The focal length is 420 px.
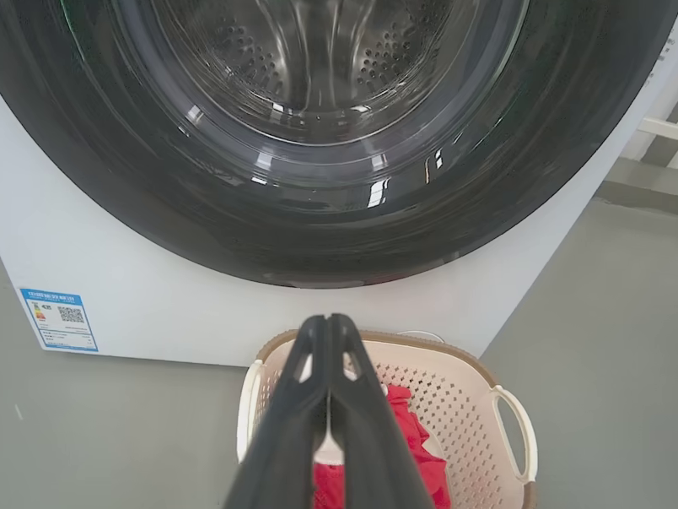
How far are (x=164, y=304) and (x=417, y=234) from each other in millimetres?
317

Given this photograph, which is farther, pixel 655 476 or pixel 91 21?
pixel 655 476

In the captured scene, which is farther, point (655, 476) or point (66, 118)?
point (655, 476)

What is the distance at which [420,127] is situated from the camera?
38.8 cm

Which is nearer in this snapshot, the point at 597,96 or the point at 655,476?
the point at 597,96

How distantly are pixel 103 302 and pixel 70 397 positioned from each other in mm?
142

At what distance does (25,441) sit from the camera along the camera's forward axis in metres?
0.47

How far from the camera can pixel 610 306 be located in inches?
35.70

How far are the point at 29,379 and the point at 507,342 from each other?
754 millimetres

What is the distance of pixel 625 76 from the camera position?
312 mm

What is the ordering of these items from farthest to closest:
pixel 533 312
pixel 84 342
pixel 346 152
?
pixel 533 312
pixel 84 342
pixel 346 152

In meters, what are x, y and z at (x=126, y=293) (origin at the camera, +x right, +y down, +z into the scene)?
(-0.255, 0.047, 0.487)

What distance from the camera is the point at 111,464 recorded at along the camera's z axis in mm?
466

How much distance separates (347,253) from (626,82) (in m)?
0.27

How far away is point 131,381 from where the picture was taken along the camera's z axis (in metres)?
0.55

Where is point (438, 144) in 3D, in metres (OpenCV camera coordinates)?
(0.092, -0.102, 0.385)

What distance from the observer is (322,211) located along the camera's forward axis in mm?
394

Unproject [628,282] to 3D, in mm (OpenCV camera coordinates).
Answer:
(699, 67, 1001)

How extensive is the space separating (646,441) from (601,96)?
1.997ft

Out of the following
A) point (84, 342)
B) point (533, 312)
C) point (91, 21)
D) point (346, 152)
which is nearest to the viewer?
point (91, 21)

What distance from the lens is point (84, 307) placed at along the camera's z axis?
500 mm

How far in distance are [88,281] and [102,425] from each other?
18.3cm

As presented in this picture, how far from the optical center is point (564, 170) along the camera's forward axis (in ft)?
1.18
